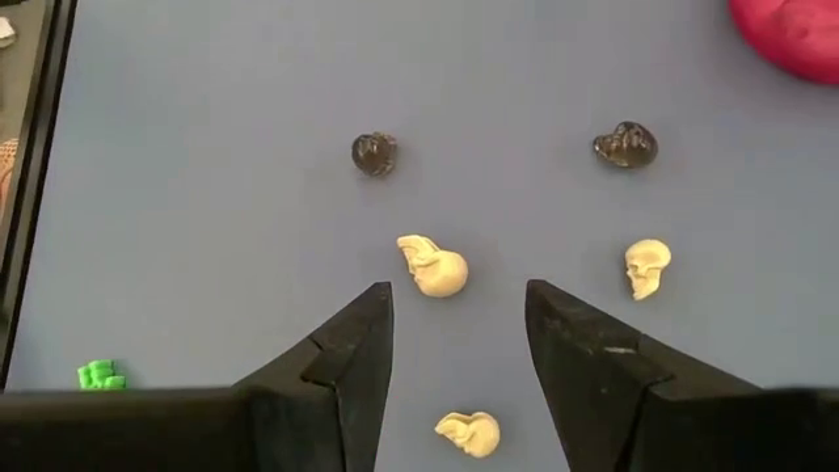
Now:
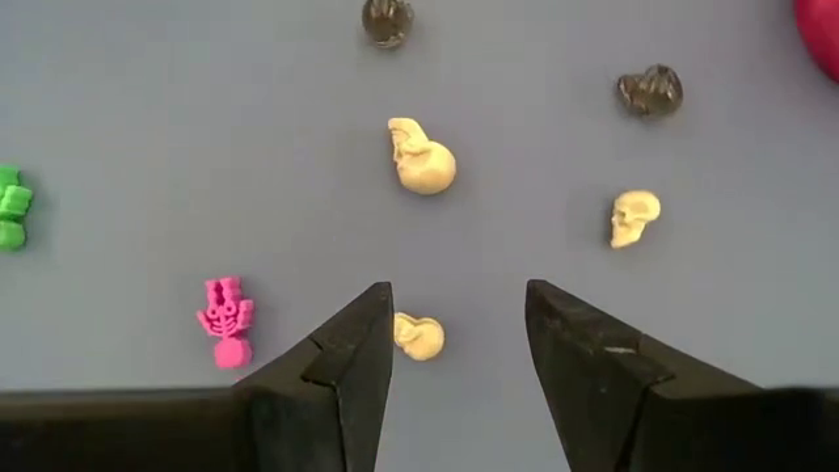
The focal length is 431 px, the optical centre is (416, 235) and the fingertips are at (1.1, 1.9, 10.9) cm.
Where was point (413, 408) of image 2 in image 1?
out of view
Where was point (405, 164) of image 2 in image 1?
[420, 276]
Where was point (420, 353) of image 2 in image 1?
[478, 450]
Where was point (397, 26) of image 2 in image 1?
[386, 156]
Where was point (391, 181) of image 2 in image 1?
[412, 292]
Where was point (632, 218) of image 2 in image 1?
[645, 268]
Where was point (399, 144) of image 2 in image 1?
[411, 259]
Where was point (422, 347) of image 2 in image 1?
[479, 443]
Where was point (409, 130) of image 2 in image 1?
[417, 245]
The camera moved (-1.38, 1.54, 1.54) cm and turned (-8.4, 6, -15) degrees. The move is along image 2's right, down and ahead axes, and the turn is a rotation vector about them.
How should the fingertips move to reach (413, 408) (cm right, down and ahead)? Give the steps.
Same point in image 1: out of view, so can't triangulate
Depth by eye: about 16.5 cm
Right of the camera = (x - centre x) * depth / focal length = (413 - 416) * 16.5 / 431 = -0.1 cm
Down from the camera = (y - centre y) * depth / focal length = (408 - 235) * 16.5 / 431 = 6.6 cm
From the fingertips = (right, down, depth) - fingertips = (-0.1, 6.6, 16.5) - (1.1, 1.9, 10.9) = (-1.2, 4.7, 5.6) cm
Between the fingers? no
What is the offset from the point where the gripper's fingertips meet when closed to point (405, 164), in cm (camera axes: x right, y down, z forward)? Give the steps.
Same point in image 1: (420, 276)
Lens distortion: small
Without the rotation = (420, 276) rotated by (8.4, -6, 15) degrees = (373, 207)
Parallax in y = 207 - 164 = 43 px
Pixels from centre = 207 - 235 = -28 px
Depth = (focal length * move down - pixels from centre * move ahead) / parallax = (431 * 1.54 - (-28) * 1.54) / 43 = (663.74 - (-43.12)) / 43 = 706.86 / 43 = 16.4 cm
Right of the camera = (x - centre x) * depth / focal length = (405 - 416) * 16.4 / 431 = -0.4 cm
Down from the camera = (y - centre y) * depth / focal length = (164 - 235) * 16.4 / 431 = -2.7 cm
From the fingertips = (right, down, depth) - fingertips = (-0.4, -2.7, 16.4) - (1.1, 1.9, 10.9) = (-1.5, -4.6, 5.5) cm
Between the fingers? no
